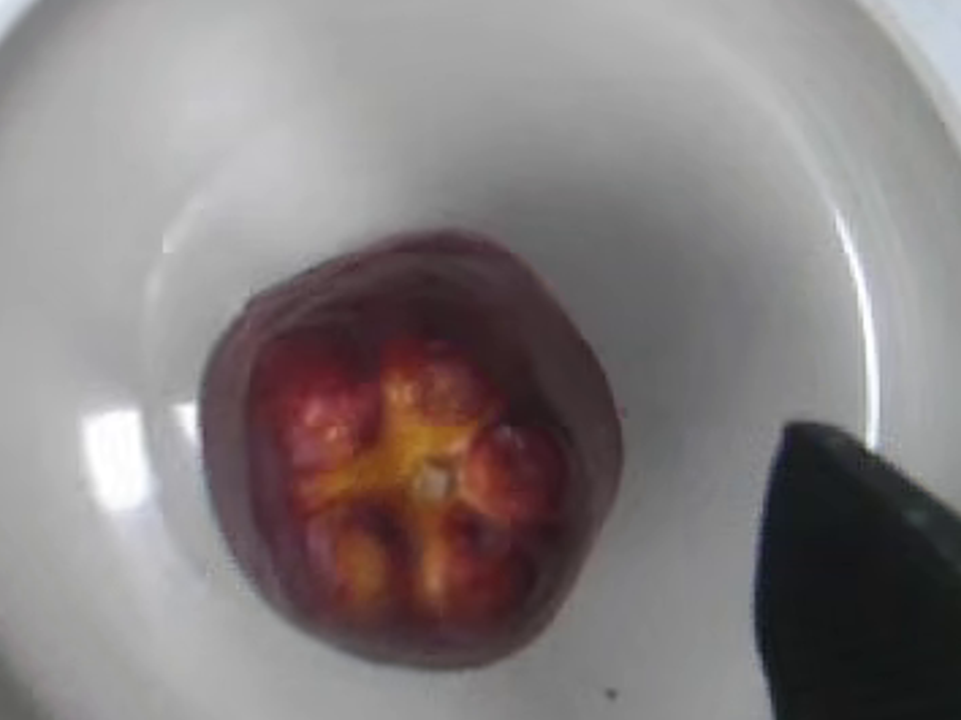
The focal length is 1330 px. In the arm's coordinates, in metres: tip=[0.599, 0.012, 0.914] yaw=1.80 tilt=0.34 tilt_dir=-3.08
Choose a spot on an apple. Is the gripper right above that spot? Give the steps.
Apple: at (411, 484)
Where the gripper would land: (333, 393)
Error right in the image ≈ 0.011 m
Error up in the image ≈ -0.012 m
Image right, in the arm's axes = (cos(yaw), sin(yaw)) = (cos(1.80), sin(1.80)) = (-0.227, 0.974)
Image up, in the arm's axes = (-sin(yaw), cos(yaw)) = (-0.974, -0.227)
Move = error right × image right + error up × image up = 0.011 × (-0.227, 0.974) + (-0.012) × (-0.974, -0.227) = (0.009, 0.013) m
Target = tip + move = (0.599, 0.012) + (0.009, 0.013) = (0.608, 0.025) m
Length of the move = √(0.009² + 0.013²) = 0.016 m
Lined up (within 0.02 m)? 0.016 < 0.02, so yes
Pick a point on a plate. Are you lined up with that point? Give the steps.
Plate: at (880, 183)
Where the gripper would land: (333, 393)
Error right in the image ≈ 0.112 m
Error up in the image ≈ 0.028 m
Image right, in the arm's axes = (cos(yaw), sin(yaw)) = (cos(1.80), sin(1.80)) = (-0.227, 0.974)
Image up, in the arm's axes = (-sin(yaw), cos(yaw)) = (-0.974, -0.227)
Move = error right × image right + error up × image up = 0.112 × (-0.227, 0.974) + 0.028 × (-0.974, -0.227) = (-0.053, 0.103) m
Target = tip + move = (0.599, 0.012) + (-0.053, 0.103) = (0.546, 0.115) m
Length of the move = √((-0.053)² + 0.103²) = 0.116 m
Lined up (within 0.02 m)? 0.116 ≥ 0.02, so no
